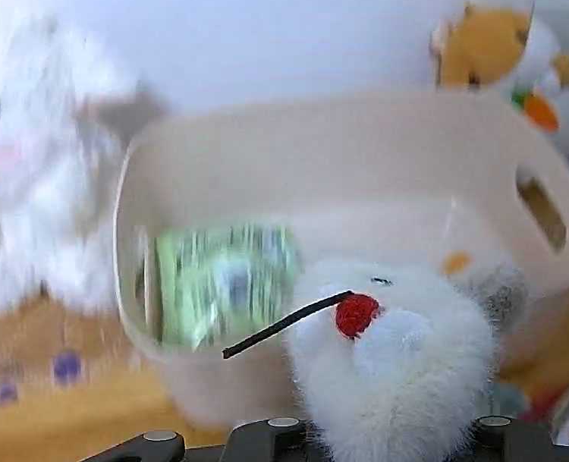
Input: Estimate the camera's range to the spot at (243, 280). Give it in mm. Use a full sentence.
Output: The spot at (243, 280) appears at a camera distance of 345 millimeters.
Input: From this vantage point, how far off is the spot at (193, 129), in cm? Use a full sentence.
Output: The z-distance from the camera to the spot at (193, 129) is 37.7 centimeters.
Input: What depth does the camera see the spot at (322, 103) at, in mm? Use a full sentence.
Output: The camera is separated from the spot at (322, 103) by 390 millimeters.
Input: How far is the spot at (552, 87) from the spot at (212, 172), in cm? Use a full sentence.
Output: As the crow flies, the spot at (552, 87) to the spot at (212, 172) is 29.8 centimeters.
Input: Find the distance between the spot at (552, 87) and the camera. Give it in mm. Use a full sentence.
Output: The spot at (552, 87) has a depth from the camera of 443 millimeters.
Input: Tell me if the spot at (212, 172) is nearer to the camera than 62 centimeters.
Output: Yes.
